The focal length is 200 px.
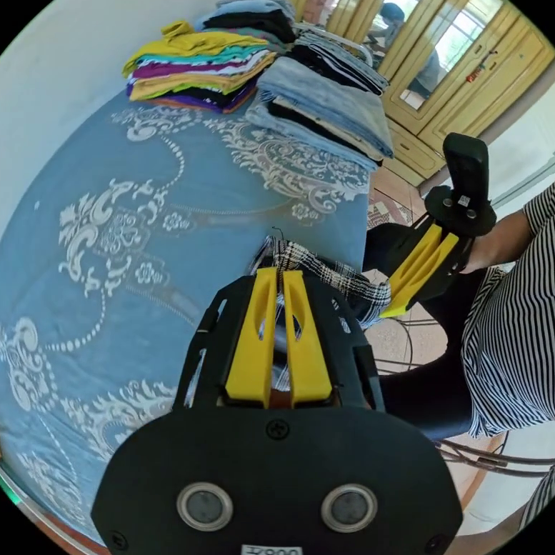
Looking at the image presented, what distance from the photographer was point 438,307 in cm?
44.0

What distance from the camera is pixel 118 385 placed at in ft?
0.832

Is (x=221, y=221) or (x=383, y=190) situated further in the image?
(x=383, y=190)

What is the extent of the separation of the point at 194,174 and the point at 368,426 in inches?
19.37

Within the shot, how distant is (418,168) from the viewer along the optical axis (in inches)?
53.78

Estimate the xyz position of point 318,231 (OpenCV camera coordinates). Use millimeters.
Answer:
(88, -99, 415)

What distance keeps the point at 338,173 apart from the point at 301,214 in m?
0.187

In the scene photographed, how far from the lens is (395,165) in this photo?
4.670 feet

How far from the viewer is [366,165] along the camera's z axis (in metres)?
0.497

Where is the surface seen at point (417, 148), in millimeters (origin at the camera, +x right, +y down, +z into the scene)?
(1137, -1047, 1193)

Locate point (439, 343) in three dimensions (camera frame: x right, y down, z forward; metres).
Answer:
(1.185, 0.479, 1.135)

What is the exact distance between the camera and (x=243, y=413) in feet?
0.166

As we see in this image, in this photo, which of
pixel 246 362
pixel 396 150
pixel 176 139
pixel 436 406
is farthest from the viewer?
pixel 396 150

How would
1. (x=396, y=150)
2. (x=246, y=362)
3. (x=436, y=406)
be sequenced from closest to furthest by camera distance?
(x=246, y=362) < (x=436, y=406) < (x=396, y=150)

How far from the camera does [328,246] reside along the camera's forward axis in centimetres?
41.0

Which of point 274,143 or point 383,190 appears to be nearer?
point 274,143

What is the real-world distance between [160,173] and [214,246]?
0.236 m

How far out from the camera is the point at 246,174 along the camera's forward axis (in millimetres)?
420

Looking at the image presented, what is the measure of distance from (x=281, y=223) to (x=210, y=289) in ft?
0.633

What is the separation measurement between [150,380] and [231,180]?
16.76 inches

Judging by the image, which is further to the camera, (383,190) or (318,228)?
(383,190)

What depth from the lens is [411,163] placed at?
134.8 cm

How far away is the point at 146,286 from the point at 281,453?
36.2 centimetres
